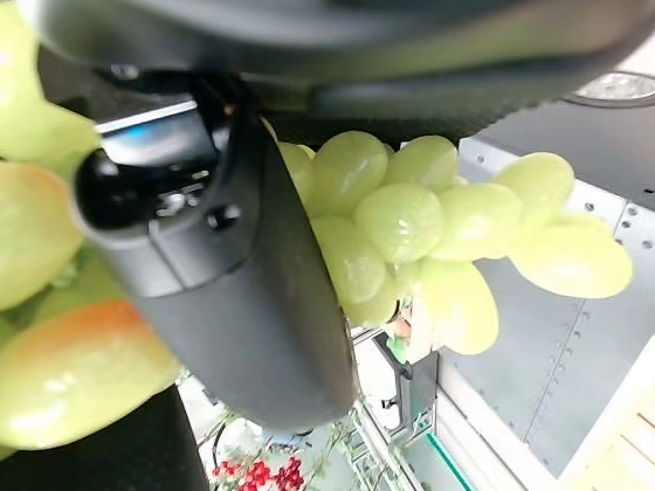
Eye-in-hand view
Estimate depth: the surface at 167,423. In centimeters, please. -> The distance from the camera to the surface at 167,423 is 9.9 centimeters.
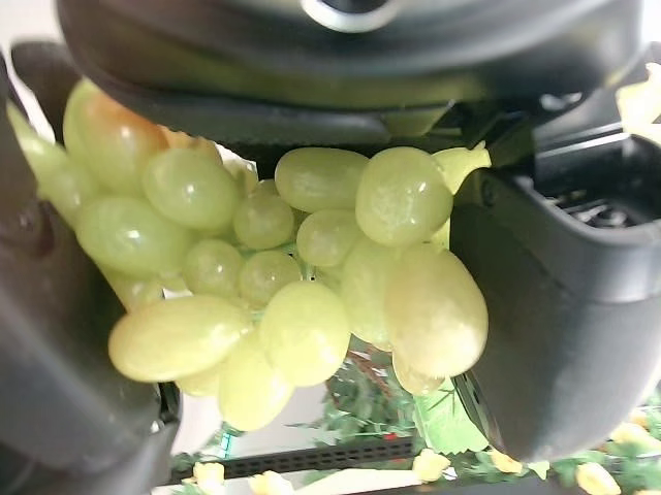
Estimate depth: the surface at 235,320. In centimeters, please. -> The distance from the camera to the surface at 235,320 is 8.1 centimeters.
